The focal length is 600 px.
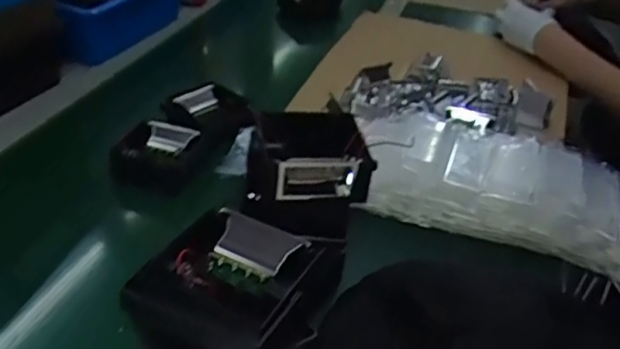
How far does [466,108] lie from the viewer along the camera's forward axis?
741mm

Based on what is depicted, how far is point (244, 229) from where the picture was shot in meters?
0.38

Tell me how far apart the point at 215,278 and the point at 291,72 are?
0.88m

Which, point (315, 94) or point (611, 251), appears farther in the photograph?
point (315, 94)

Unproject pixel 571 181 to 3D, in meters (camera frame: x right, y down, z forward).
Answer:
(0.244, 0.007, 0.560)

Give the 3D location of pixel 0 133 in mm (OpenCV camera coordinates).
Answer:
(-354, -46, 686)

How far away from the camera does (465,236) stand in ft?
2.07

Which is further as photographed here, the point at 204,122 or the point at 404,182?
the point at 204,122

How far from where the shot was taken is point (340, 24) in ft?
3.40

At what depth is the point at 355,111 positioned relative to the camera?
0.77 metres

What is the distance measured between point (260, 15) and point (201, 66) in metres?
0.14

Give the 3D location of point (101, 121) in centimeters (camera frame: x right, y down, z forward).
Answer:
(-27.5, -7.0, 79.1)

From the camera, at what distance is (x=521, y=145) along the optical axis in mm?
599

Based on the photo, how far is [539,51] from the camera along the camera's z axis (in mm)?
893

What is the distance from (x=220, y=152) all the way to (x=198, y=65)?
36.2 centimetres

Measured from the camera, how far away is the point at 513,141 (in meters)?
0.60

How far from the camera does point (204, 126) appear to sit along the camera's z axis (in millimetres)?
701

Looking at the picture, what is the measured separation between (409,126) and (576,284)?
0.24m

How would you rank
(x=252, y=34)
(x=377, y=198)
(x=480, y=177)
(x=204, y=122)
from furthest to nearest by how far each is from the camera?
(x=252, y=34) > (x=204, y=122) > (x=377, y=198) > (x=480, y=177)

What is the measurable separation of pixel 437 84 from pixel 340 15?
0.33 meters

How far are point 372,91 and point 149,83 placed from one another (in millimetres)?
339

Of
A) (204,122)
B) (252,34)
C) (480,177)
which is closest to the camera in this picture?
(480,177)

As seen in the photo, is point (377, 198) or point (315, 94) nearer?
point (377, 198)
